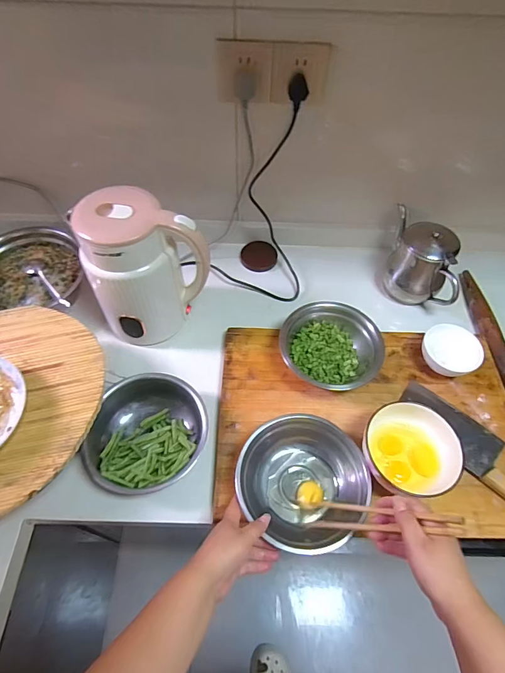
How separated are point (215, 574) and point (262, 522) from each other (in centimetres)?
10.2

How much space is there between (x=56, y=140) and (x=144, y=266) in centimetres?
68.1

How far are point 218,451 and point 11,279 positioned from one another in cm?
50.4

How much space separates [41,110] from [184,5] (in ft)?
1.384

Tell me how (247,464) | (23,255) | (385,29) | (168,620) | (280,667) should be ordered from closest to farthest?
(168,620)
(247,464)
(23,255)
(385,29)
(280,667)

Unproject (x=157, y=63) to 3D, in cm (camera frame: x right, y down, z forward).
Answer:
(-24.3, -69.8, 100.1)

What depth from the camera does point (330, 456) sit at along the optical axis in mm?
595

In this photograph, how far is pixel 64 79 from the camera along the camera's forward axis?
37.14 inches

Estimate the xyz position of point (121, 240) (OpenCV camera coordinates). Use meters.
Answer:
(-0.194, -0.142, 0.579)

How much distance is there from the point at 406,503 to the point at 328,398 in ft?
0.822

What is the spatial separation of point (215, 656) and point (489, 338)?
3.799 feet

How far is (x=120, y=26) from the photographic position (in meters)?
0.908

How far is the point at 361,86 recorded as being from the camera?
97.6 centimetres

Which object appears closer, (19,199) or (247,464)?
(247,464)

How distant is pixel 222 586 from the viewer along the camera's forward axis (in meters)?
0.429

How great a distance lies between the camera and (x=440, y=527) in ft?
1.340

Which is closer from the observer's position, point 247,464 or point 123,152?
point 247,464

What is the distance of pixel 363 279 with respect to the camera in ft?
3.098

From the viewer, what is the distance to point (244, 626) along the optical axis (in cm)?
117.4

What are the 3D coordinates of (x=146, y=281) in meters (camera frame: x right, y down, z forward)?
(-0.171, -0.088, 0.630)

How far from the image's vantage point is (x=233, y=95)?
2.078ft

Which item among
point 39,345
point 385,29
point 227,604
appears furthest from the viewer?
point 227,604

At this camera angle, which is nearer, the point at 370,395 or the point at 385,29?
the point at 370,395
